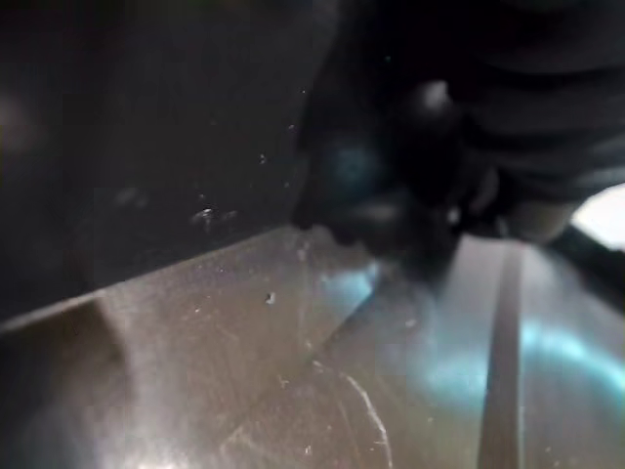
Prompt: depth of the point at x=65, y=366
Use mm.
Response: 80 mm

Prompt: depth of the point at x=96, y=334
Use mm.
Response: 87 mm

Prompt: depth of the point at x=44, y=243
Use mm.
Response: 78 mm

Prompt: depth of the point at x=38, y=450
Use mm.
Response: 67 mm

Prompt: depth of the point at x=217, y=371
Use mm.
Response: 92 mm

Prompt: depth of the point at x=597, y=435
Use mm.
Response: 87 mm

